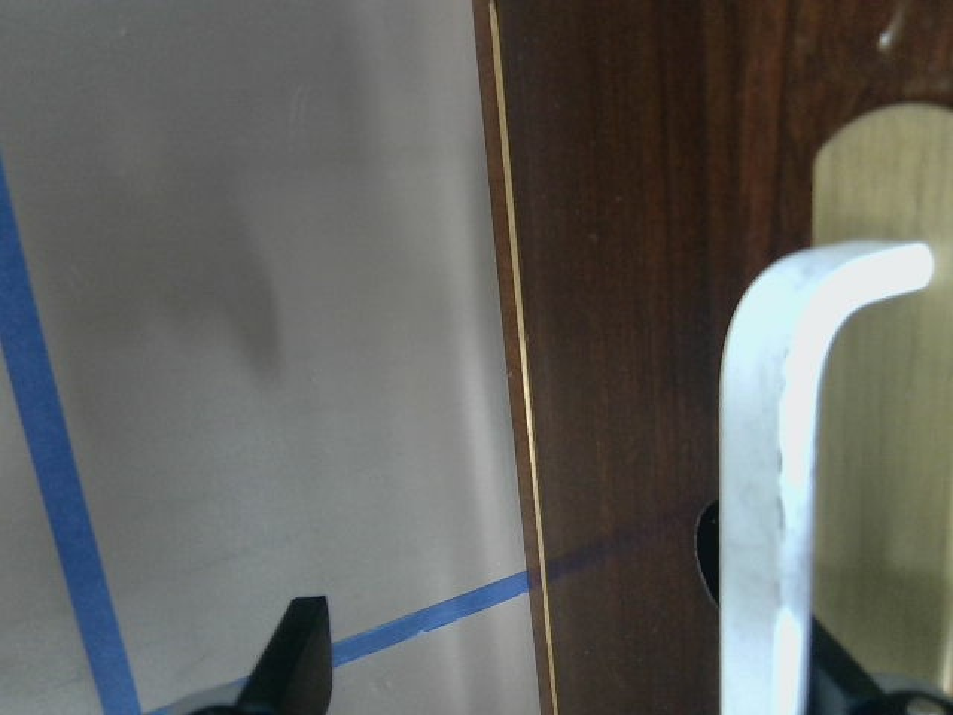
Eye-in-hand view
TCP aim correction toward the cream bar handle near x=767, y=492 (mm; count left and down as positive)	[-34, -42]
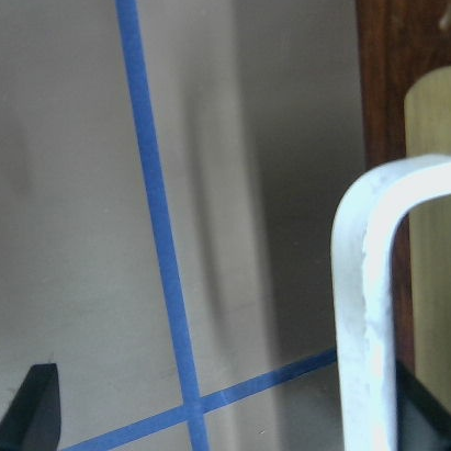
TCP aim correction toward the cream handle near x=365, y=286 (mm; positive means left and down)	[-36, -37]
